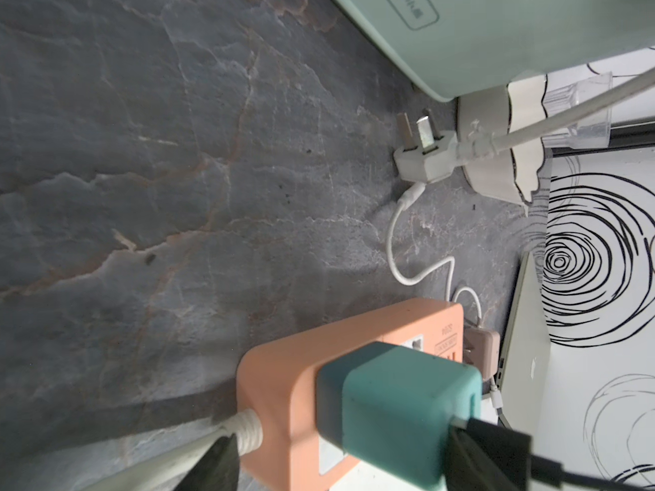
**What is the true 3D distance from the point at <451, 282> to the point at <211, 472>?**
24.9 cm

**What's the camera depth reading for the point at <487, 457>?**
7.8 cm

**Distance of the point at <211, 472> from the lens?**
7.6 cm

**What's the distance to the point at <28, 130> from the camera position?**
8.5 cm

**Tell me which of the point at <260, 241> and the point at <451, 282> sits nearer to the lens.**
The point at <260, 241>

**What's the z-distance of the point at <206, 237> from the camera?**
12.0 cm

**How far is the point at <65, 367> from me, looking through this camera?**
9.1 cm

